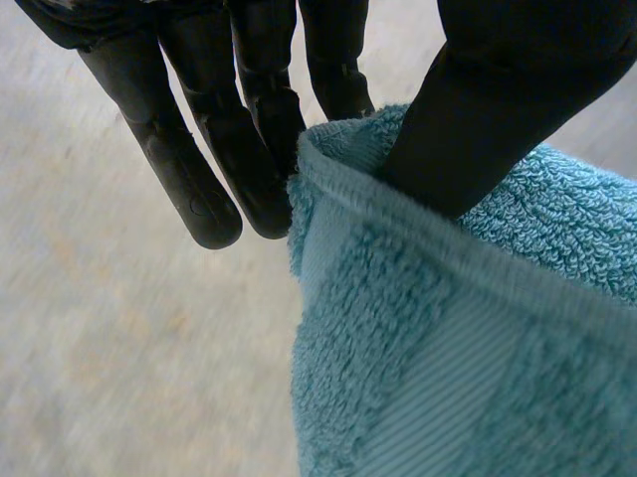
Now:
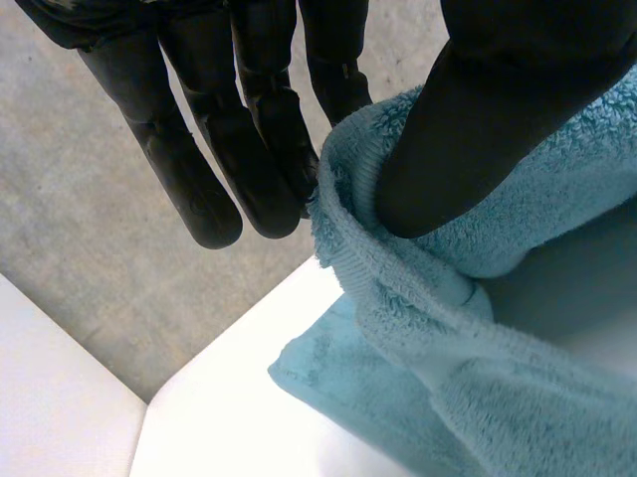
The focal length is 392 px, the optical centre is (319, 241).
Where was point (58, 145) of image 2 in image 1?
[99, 390]
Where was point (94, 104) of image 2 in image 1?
[144, 352]
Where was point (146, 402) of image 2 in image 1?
out of view
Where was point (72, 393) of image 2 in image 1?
out of view
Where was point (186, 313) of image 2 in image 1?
out of view
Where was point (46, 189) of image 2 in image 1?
[73, 436]
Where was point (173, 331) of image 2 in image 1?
out of view
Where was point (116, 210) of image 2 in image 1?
[137, 464]
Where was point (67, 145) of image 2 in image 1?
[108, 390]
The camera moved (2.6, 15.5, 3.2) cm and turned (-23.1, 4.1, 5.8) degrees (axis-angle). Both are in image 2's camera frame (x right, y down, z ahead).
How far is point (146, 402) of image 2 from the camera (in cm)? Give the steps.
In image 1: out of view, so can't triangulate
Estimated depth ≈ 63.4 cm
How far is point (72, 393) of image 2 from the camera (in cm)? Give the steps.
In image 1: out of view, so can't triangulate
Estimated depth ≈ 49.4 cm
